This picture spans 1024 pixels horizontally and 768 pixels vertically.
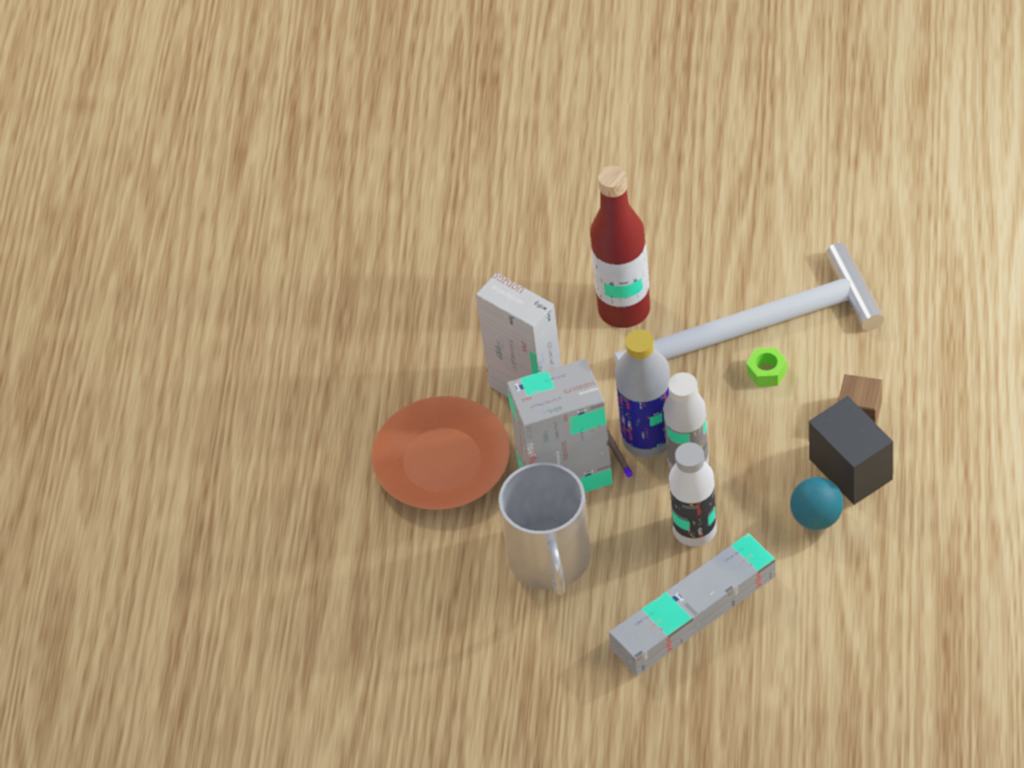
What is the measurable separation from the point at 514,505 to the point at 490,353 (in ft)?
0.649

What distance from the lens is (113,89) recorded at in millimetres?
4170

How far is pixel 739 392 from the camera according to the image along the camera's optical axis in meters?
3.828

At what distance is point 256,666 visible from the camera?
3.668 meters

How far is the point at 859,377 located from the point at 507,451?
392mm

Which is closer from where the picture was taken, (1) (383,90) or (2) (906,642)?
(2) (906,642)

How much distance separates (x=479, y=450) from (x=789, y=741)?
49.9 cm

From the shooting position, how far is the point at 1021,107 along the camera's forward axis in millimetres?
4037

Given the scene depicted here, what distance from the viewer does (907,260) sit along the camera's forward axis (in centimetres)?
391.8

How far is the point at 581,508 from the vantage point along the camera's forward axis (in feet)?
11.888

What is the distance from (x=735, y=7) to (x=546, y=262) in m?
0.441

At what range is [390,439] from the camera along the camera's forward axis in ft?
12.508

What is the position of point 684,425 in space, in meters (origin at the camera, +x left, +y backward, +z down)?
(-0.184, -3.687, 0.044)

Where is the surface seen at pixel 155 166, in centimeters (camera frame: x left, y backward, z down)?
(42.1, -409.3, -25.7)

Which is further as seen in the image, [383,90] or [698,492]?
[383,90]

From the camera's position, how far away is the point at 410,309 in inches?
154.91

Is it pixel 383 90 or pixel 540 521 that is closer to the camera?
pixel 540 521
